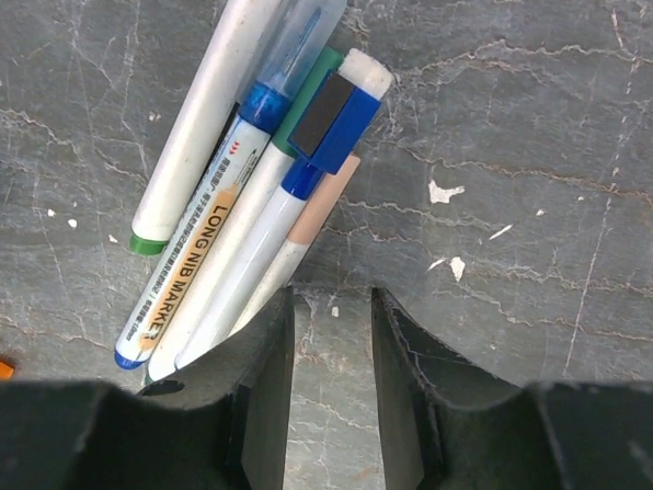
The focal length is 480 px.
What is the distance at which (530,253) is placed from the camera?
148 millimetres

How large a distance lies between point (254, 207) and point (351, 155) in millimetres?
31

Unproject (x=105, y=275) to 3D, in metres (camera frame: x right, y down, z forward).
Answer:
(-0.073, 0.010, 0.159)

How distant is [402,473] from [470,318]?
0.290 feet

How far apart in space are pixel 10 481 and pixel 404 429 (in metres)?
0.06

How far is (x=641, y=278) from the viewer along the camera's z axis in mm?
149

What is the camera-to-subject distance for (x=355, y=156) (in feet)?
0.46

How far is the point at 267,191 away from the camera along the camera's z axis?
13.6 cm

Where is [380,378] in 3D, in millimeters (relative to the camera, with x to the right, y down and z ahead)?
(13, 32, 113)

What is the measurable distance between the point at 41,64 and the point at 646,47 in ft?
0.57

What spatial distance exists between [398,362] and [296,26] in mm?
92

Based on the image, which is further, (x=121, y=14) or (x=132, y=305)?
(x=132, y=305)

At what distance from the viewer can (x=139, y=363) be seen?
6.16 inches

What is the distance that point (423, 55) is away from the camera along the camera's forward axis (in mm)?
133

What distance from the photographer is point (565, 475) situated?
3.0cm

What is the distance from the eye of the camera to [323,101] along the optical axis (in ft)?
0.40

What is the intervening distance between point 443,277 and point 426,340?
57 mm

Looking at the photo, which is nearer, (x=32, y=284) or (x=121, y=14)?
(x=121, y=14)

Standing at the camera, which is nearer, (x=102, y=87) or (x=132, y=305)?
(x=102, y=87)

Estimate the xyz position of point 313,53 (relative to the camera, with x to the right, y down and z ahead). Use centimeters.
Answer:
(-0.3, -5.2, 12.8)

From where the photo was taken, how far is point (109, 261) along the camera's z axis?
157 mm
